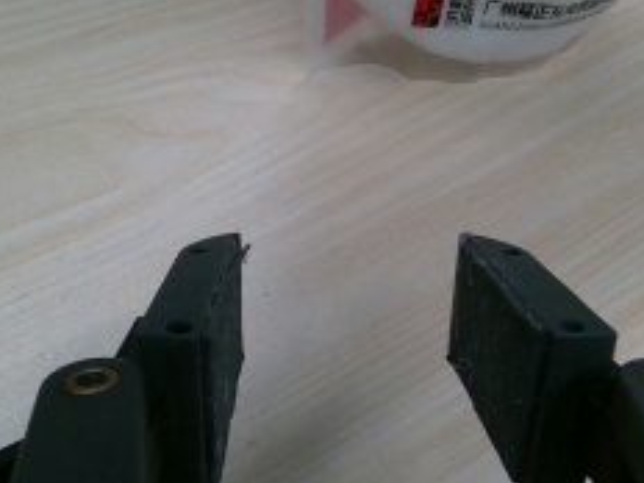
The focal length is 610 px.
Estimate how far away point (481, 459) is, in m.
0.136
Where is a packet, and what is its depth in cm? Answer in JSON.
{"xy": [481, 9], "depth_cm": 16.9}
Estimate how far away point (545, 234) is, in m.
0.168
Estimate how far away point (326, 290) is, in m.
0.152
